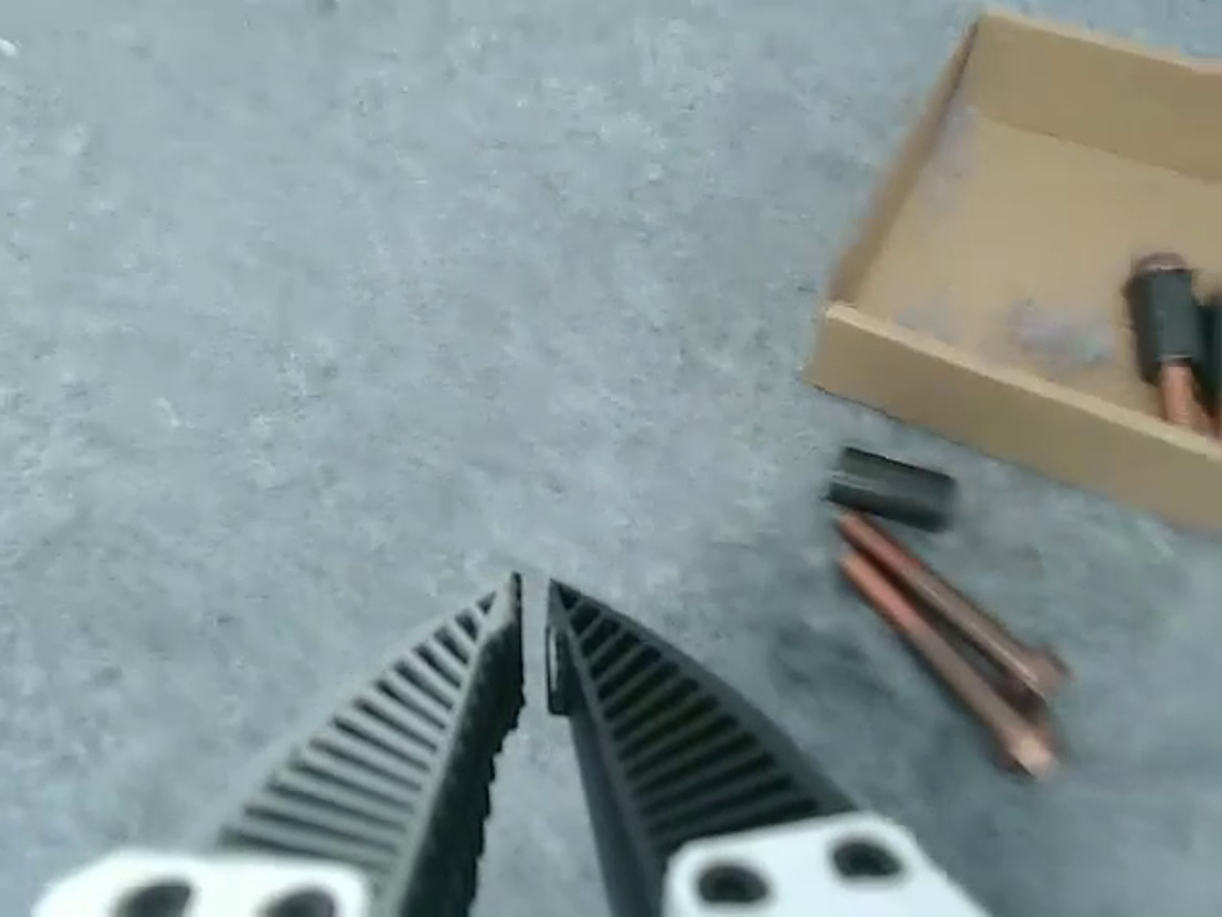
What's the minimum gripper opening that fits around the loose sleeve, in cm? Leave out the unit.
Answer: 1.6
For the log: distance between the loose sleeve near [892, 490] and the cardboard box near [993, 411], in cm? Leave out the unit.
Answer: 3.4
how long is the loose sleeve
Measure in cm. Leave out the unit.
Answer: 3.4
